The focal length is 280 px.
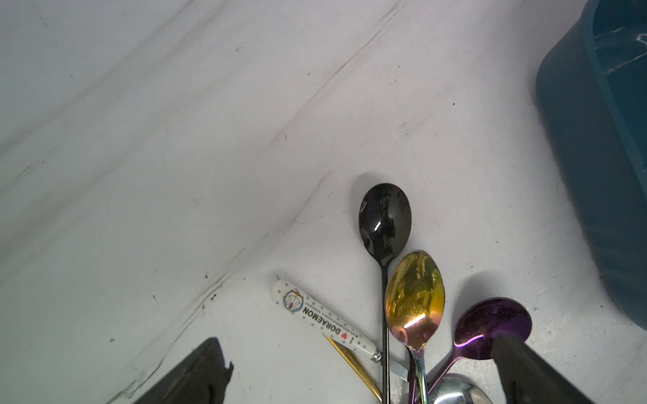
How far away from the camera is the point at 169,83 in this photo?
22.3 cm

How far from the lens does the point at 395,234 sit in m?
0.18

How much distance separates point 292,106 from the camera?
0.22m

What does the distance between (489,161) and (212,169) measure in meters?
0.21

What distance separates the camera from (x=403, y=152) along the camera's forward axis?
0.21 metres

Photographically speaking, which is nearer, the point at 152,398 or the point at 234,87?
the point at 152,398

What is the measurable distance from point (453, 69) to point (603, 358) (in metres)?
0.24

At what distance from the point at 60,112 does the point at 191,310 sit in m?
0.17

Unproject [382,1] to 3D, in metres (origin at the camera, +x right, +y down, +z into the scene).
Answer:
(0.050, -0.158, 0.221)

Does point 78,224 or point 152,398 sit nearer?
point 152,398

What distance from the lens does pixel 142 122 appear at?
221 mm

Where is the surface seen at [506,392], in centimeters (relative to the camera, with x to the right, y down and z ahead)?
(5.8, 5.6, 8.3)

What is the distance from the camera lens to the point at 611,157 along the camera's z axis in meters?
0.15

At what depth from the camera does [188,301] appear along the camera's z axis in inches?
8.18

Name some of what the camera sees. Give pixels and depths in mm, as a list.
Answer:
- black spoon (385, 221): 182 mm

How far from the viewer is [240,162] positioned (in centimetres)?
21.5

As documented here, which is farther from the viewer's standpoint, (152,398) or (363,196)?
(363,196)

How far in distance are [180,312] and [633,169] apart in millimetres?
298
